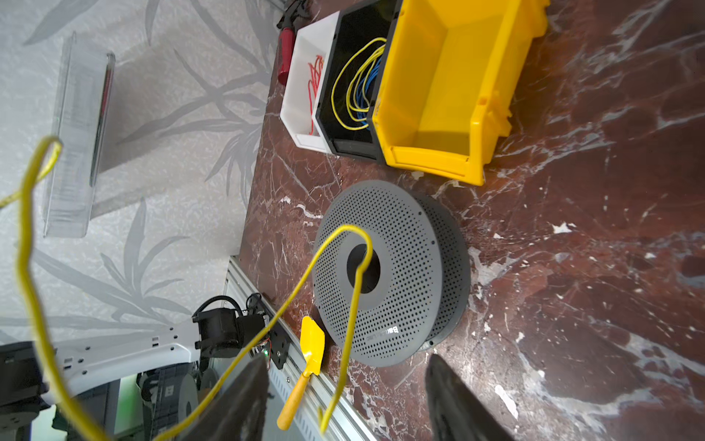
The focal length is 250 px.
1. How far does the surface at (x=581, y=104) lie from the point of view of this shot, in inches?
Looks like 8.5 inches.
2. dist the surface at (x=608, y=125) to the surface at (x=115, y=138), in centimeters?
84.5 centimeters or so.
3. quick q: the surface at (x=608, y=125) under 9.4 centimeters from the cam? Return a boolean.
False
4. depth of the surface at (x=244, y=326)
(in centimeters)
About 53.3 centimeters from the camera.
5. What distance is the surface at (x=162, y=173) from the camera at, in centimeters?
Around 65.3 centimeters.
